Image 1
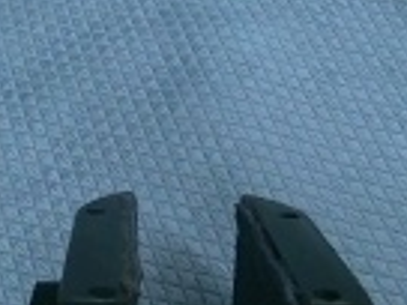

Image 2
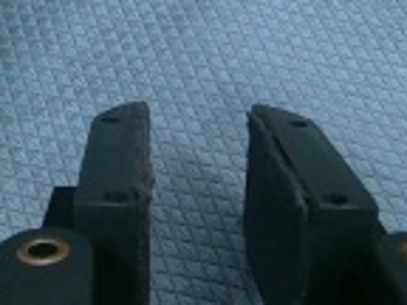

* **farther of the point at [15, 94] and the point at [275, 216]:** The point at [15, 94].
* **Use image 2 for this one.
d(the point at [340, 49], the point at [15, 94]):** 68mm.
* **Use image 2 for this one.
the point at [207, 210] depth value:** 104mm.
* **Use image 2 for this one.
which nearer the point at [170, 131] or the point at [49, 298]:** The point at [49, 298].
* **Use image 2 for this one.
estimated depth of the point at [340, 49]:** 132mm.
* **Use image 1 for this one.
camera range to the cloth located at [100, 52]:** 138mm.
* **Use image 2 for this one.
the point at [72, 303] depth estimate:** 58mm.
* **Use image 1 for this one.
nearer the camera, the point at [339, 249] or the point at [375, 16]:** The point at [339, 249].
